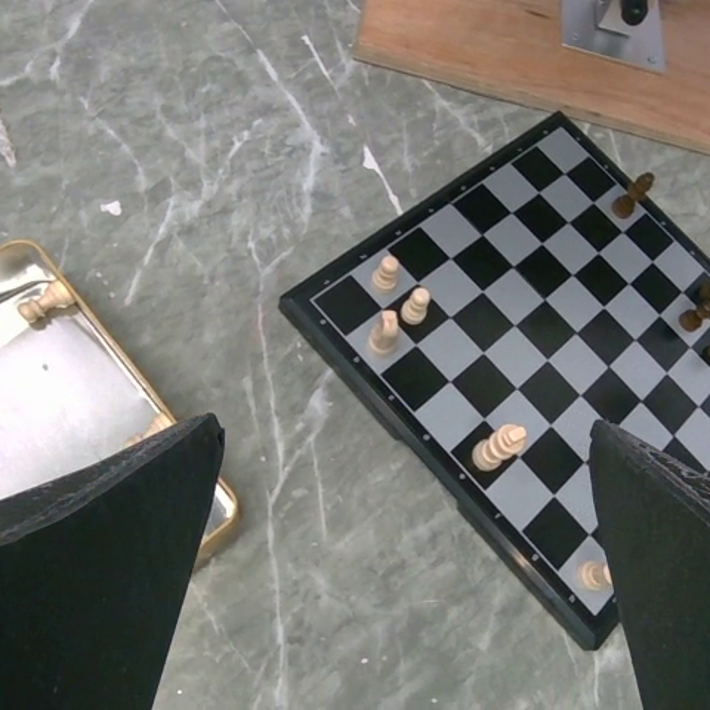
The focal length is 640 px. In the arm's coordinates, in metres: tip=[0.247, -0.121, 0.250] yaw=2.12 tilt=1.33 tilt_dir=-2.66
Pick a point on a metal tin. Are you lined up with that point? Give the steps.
Metal tin: pixel (45, 400)
Where the gripper would land, going straight down: (313, 561)
Gap right in the picture: about -0.157 m
Gap up in the picture: about 0.079 m
Picture right, in the arm's axes = (cos(yaw), sin(yaw)) = (cos(2.12), sin(2.12)) = (-0.522, 0.853)
Picture up, in the arm's axes = (-sin(yaw), cos(yaw)) = (-0.853, -0.522)
Move = gap right * picture right + gap up * picture up = -0.157 * (-0.522, 0.853) + 0.079 * (-0.853, -0.522) = (0.015, -0.175) m
Target = tip + move = (0.247, -0.121) + (0.015, -0.175) = (0.262, -0.296) m
Length of the move = sqrt(0.015^2 + (-0.175)^2) = 0.176 m
Lined up (within 0.02 m)? 0.176 >= 0.02, so no
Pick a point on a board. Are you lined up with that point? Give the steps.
Board: pixel (549, 348)
Where the gripper would land, going straight down: (313, 561)
Gap right in the picture: about 0.143 m
Gap up in the picture: about 0.140 m
Picture right, in the arm's axes = (cos(yaw), sin(yaw)) = (cos(2.12), sin(2.12)) = (-0.522, 0.853)
Picture up, in the arm's axes = (-sin(yaw), cos(yaw)) = (-0.853, -0.522)
Move = gap right * picture right + gap up * picture up = 0.143 * (-0.522, 0.853) + 0.140 * (-0.853, -0.522) = (-0.194, 0.049) m
Target = tip + move = (0.247, -0.121) + (-0.194, 0.049) = (0.053, -0.072) m
Length of the move = sqrt((-0.194)^2 + 0.049^2) = 0.200 m
Lined up (within 0.02 m)? 0.200 >= 0.02, so no
